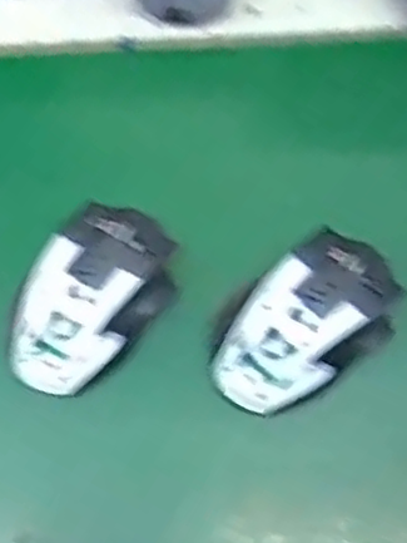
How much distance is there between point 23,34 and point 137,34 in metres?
0.08

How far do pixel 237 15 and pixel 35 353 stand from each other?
26.2cm

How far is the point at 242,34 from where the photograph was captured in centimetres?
57.8

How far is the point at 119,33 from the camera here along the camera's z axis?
57.2cm

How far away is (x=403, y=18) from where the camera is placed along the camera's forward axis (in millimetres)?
581

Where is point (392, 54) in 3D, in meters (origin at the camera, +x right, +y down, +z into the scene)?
(0.122, -0.139, 0.584)

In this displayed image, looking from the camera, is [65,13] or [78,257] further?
[65,13]

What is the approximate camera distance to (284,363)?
462 millimetres

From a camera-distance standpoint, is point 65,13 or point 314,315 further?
point 65,13

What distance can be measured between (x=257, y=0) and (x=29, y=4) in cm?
14.9

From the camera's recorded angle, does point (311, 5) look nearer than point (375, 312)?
No

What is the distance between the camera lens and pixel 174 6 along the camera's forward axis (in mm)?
563

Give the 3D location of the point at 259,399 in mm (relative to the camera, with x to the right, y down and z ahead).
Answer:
(31, 71, 465)

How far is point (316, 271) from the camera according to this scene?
47.7 centimetres

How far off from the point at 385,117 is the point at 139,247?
20.2cm

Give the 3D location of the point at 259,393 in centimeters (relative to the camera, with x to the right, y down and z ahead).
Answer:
(3.1, 6.8, 46.5)

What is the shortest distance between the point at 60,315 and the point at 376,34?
28.6cm

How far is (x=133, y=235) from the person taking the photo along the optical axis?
19.22 inches

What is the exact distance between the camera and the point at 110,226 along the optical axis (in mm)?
488

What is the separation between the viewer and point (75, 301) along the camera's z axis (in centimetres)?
45.8

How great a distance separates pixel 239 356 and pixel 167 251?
79 millimetres
